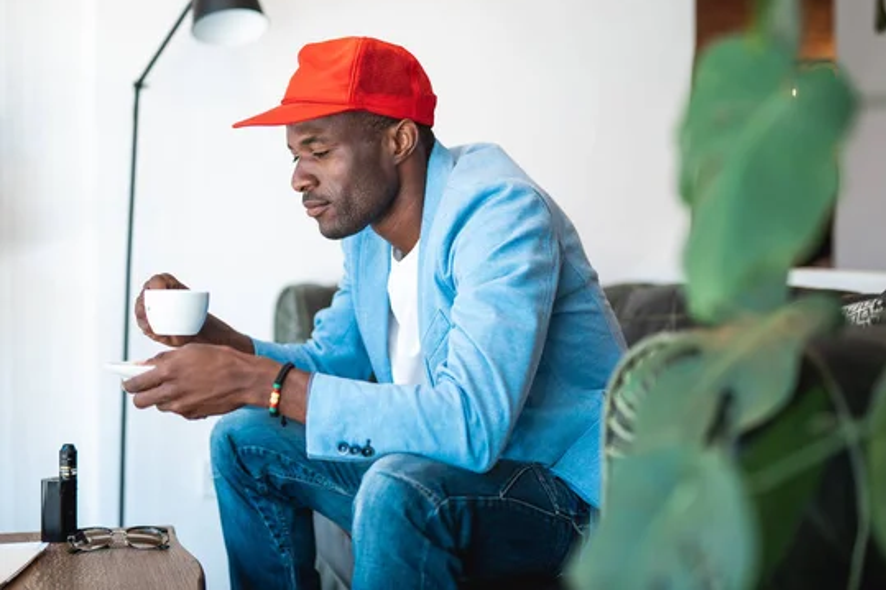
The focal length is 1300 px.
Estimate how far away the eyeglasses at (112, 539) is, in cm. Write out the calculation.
Opposite edges: (67, 540), (169, 537)
Actual span ≈ 15.3 cm
Span in pixels = sqrt((169 - 67)^2 + (540 - 537)^2) = 102 px
Depth = focal length * actual span / span in pixels = 1300 * 15.3 / 102 = 195.0 cm
